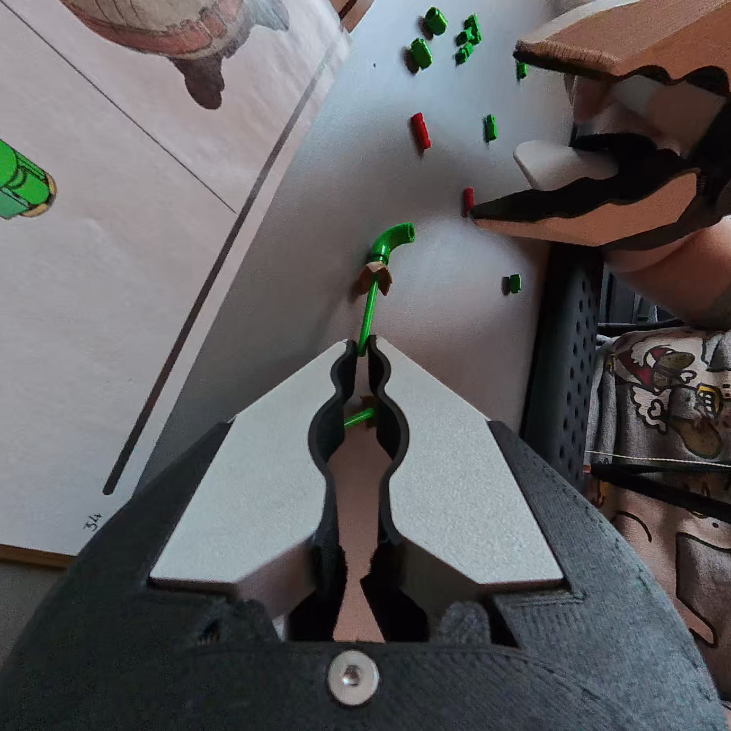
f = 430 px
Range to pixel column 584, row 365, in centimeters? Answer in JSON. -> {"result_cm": 35}
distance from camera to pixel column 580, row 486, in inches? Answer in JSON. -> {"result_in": 13}
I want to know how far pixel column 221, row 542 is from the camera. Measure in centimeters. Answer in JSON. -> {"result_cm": 7}
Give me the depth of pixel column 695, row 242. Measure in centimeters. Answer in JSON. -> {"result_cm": 42}
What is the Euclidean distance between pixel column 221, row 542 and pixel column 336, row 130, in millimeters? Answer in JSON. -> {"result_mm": 151}
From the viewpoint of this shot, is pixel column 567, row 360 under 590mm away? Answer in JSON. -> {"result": true}
